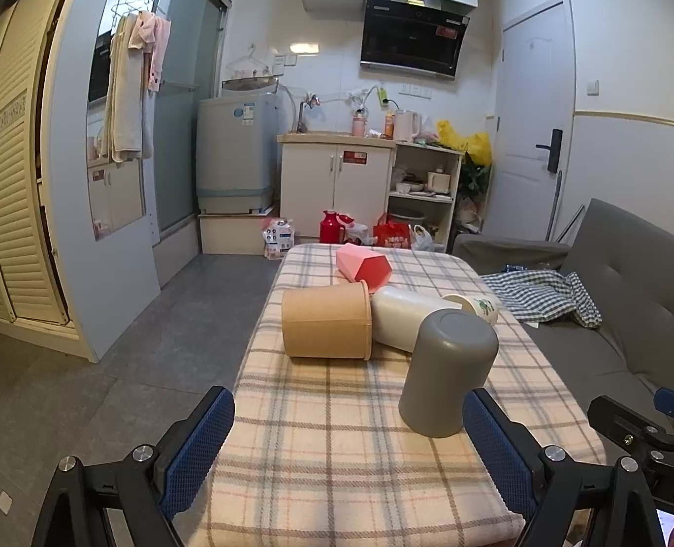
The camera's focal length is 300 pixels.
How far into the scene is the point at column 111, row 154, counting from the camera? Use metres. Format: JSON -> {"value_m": 0.91}
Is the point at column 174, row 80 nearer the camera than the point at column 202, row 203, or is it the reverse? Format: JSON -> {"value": "point at column 174, row 80"}
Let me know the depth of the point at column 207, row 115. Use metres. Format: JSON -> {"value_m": 1.62}
